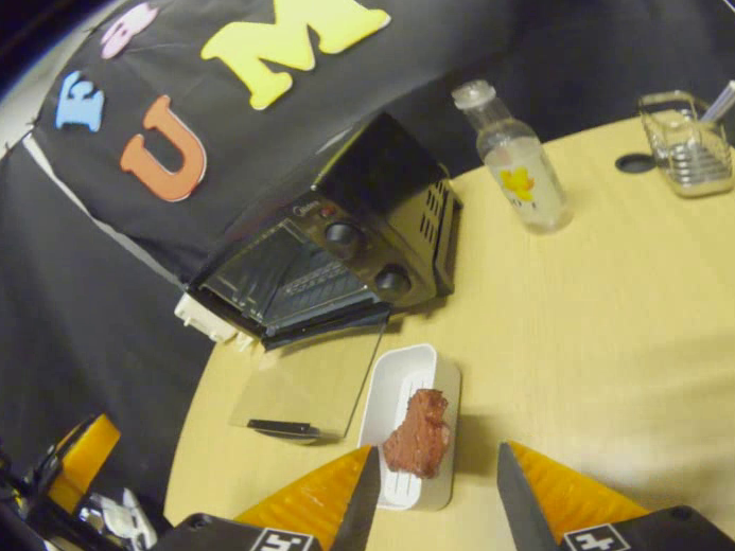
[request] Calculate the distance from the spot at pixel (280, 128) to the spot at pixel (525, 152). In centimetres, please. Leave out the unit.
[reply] 58.3
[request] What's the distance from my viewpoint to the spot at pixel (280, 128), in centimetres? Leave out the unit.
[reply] 67.5
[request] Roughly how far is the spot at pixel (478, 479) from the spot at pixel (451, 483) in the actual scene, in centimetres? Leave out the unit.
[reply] 2.4
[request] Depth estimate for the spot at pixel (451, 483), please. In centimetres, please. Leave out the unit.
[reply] 21.2
